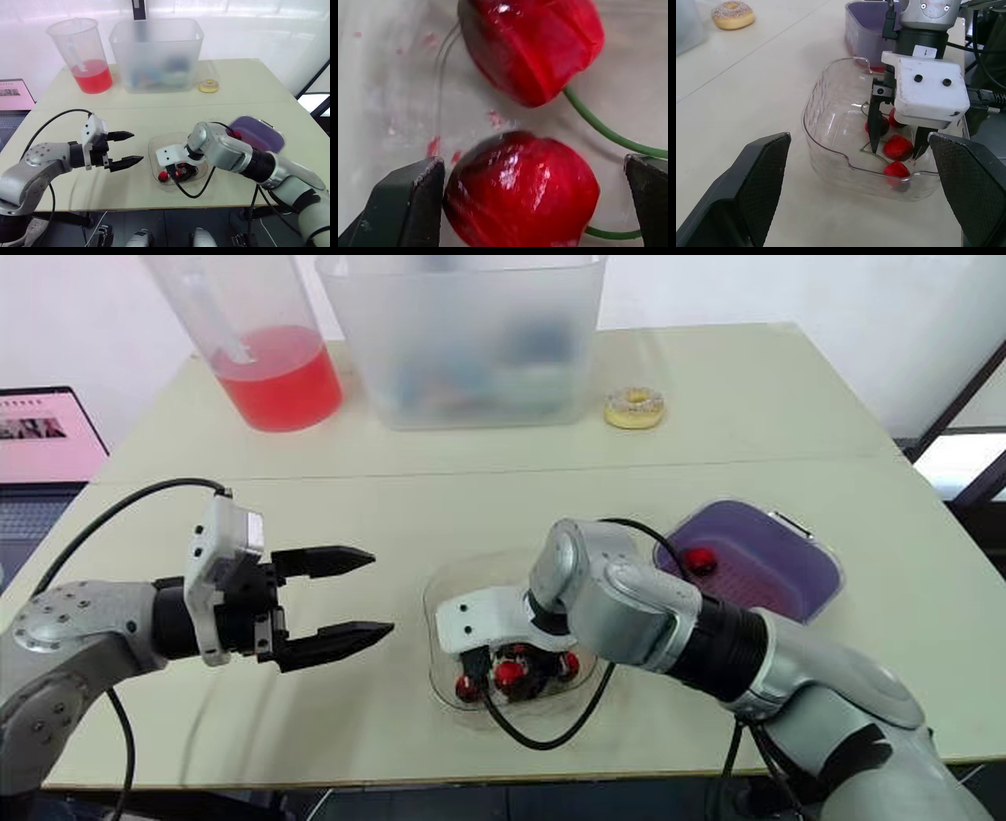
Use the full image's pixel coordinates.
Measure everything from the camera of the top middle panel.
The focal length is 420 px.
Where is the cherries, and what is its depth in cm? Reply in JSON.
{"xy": [520, 199], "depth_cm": 8.1}
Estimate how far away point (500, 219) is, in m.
0.082
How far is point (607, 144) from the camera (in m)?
0.104
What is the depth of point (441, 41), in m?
0.108
